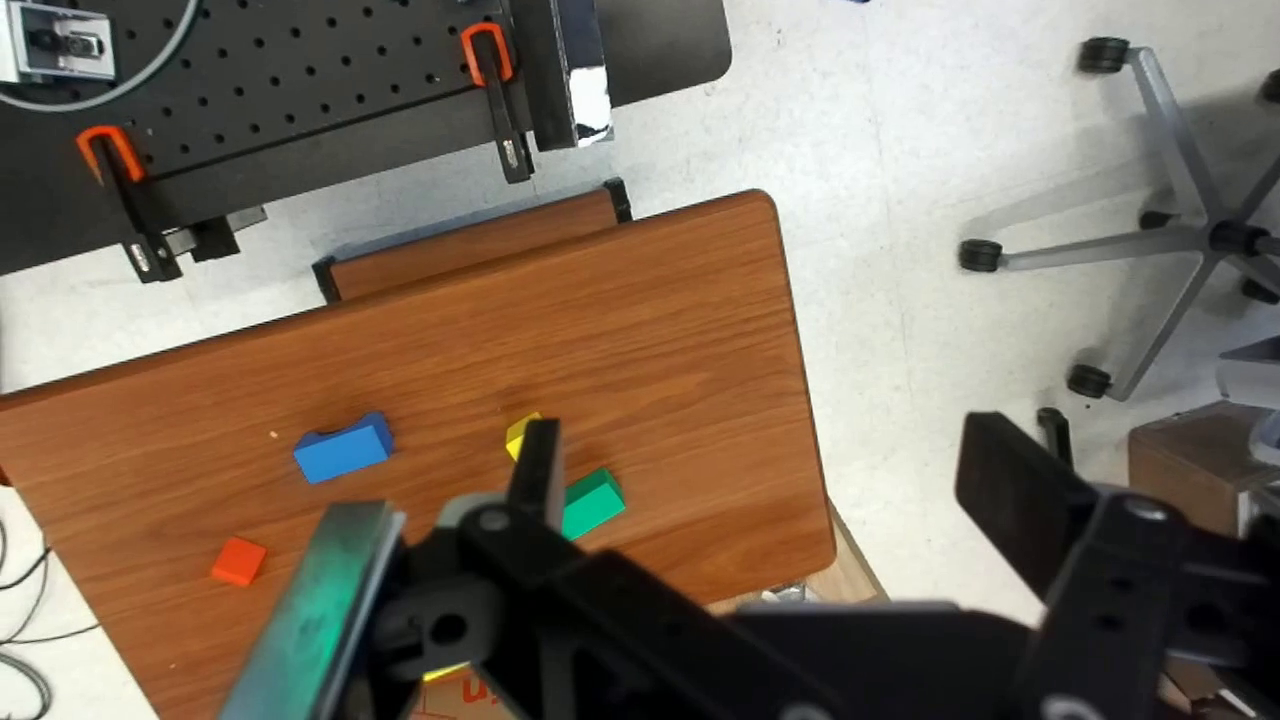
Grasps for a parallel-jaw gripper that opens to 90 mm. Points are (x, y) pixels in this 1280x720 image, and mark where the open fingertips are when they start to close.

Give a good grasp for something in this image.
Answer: [[208, 547], [271, 576]]

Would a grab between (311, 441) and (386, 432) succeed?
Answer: No

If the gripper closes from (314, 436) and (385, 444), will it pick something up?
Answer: No

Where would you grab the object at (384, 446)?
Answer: [[330, 404], [371, 473]]

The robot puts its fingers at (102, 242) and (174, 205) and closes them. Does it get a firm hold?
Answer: Yes

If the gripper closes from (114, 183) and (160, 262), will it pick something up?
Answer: No

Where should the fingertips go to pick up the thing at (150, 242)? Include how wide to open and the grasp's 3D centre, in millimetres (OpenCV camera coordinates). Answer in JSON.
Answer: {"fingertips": [[108, 222], [157, 203]], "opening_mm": 37, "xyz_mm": [-356, -105, 516]}

